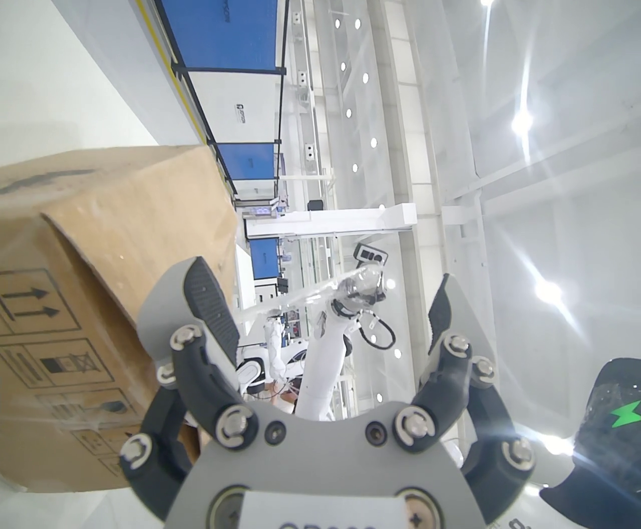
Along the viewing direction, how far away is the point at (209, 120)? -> about 122.7 in
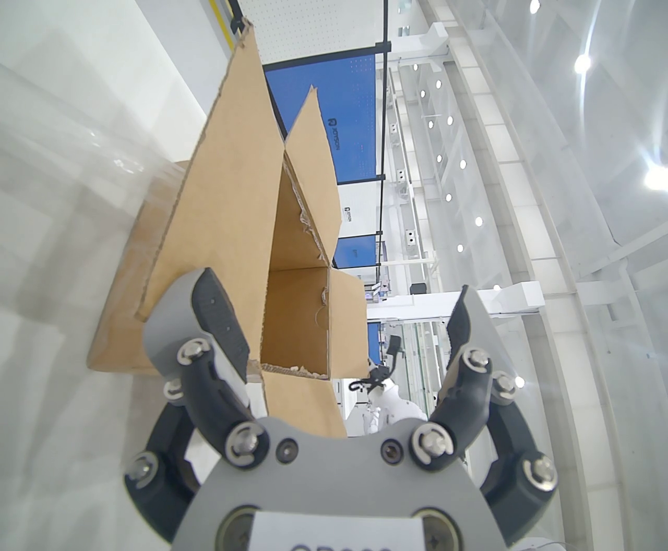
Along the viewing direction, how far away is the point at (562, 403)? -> about 153.9 in
